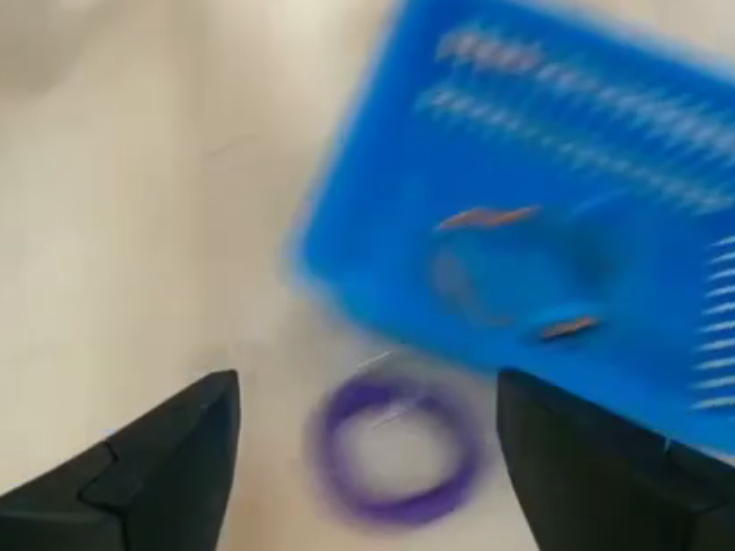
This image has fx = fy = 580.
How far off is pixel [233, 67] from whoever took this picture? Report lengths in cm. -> 22.8 centimeters.
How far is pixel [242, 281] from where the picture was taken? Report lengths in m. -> 0.197 meters.
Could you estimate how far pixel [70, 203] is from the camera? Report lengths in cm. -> 19.7 centimeters.
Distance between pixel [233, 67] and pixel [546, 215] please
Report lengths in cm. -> 13.4 centimeters.
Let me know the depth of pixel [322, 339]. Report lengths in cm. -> 19.4 centimeters.
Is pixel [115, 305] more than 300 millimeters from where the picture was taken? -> No.
